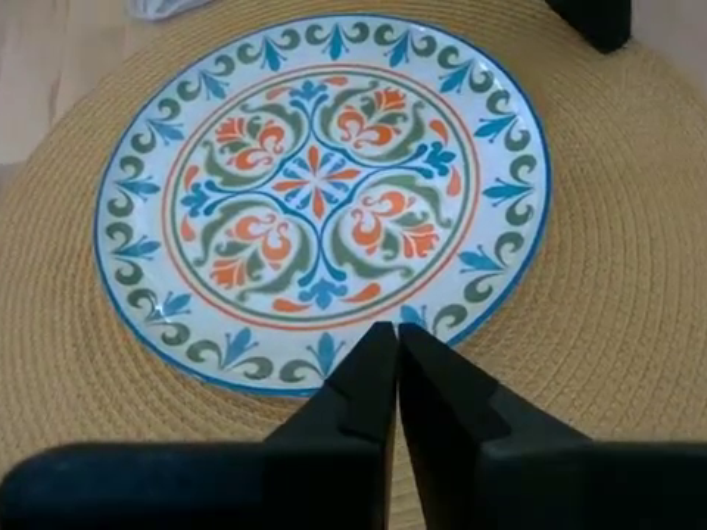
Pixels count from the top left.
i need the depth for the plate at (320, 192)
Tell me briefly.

From the viewpoint of this photo, the plate at (320, 192) is 22.9 cm away.

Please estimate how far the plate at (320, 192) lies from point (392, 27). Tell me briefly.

The 3D distance between the plate at (320, 192) and point (392, 27) comes to 9.4 cm.

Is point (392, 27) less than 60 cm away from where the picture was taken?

yes

